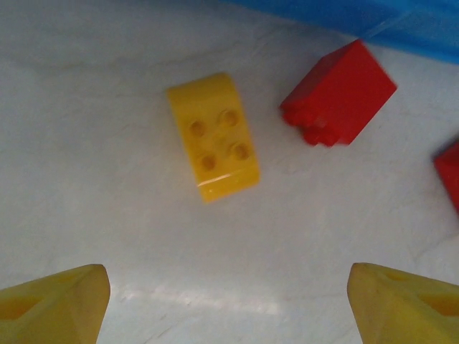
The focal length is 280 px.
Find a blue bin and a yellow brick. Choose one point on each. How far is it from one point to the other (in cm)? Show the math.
Blue bin: at (419, 26), depth ≈ 12.5 cm
Yellow brick: at (206, 107), depth ≈ 13.1 cm
Offset across the image ≈ 10.2 cm
Depth offset = 13.1 - 12.5 = 0.6 cm
Distance = sqrt(offset across the image^2 + depth offset^2) = sqrt(10.2^2 + 0.6^2) = 10.2 cm
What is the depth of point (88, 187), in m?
0.143
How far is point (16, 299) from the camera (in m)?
0.070
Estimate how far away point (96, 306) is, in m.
0.085
